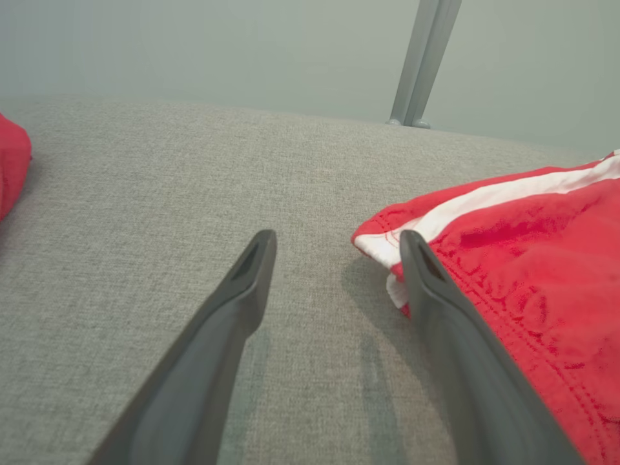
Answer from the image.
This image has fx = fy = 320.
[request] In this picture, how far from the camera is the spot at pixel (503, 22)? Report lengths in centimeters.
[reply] It's 50.9 cm away.
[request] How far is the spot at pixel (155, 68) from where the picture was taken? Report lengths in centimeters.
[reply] Depth: 57.6 cm.
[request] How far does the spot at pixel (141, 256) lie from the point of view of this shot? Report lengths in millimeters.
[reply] Looks like 162 mm.
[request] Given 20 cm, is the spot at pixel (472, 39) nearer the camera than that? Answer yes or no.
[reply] no
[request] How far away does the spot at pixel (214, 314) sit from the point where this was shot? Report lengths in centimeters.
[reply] Somewhere near 7.4 cm.
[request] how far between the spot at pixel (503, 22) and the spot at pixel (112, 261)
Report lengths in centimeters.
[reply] Around 67.4 cm, point to point.
